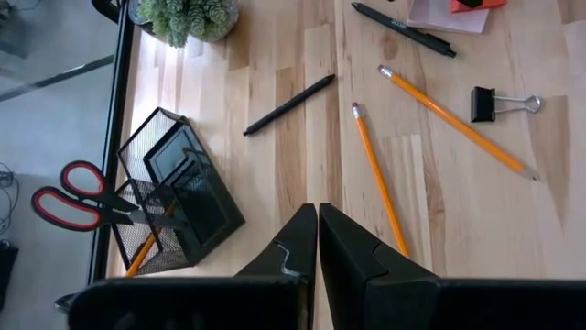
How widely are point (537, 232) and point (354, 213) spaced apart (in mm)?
164

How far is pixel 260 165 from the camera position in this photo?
394mm

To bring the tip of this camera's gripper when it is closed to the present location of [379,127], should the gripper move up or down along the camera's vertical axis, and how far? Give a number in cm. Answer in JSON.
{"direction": "up", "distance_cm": 6.4}

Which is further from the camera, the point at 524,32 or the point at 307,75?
the point at 307,75

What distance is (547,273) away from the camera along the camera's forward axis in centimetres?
25.0

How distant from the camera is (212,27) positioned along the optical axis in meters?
0.397

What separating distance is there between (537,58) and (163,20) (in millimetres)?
422

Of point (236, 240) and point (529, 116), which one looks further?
point (236, 240)

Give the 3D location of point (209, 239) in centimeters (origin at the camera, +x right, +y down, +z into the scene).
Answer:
(-11.0, 9.2, 38.0)

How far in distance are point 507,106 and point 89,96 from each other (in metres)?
2.519

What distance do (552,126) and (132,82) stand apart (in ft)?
2.022

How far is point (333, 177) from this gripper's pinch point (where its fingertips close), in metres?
0.240

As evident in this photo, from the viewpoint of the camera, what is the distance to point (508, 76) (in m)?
0.288

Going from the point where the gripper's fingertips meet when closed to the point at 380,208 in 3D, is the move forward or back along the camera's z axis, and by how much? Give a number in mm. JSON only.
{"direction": "forward", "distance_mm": 209}

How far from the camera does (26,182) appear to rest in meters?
2.249

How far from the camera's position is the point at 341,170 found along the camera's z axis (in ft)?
1.129

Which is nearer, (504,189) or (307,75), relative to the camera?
(504,189)

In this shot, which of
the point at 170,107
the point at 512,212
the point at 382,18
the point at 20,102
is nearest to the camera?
the point at 512,212

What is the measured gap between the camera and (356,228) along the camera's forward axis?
0.082 meters

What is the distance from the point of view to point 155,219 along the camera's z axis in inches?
13.69

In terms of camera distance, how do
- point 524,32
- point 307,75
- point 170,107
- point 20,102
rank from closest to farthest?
point 524,32
point 307,75
point 170,107
point 20,102

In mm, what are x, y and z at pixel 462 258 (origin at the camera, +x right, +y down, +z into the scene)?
(159, 85, 278)

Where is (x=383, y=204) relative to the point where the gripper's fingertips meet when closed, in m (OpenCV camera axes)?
(0.085, 0.021, 0.209)

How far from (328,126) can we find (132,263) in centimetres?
27.0

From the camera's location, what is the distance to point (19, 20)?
2.799 metres

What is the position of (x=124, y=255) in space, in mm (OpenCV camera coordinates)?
(-193, 99, 332)

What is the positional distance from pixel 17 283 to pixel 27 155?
0.961 m
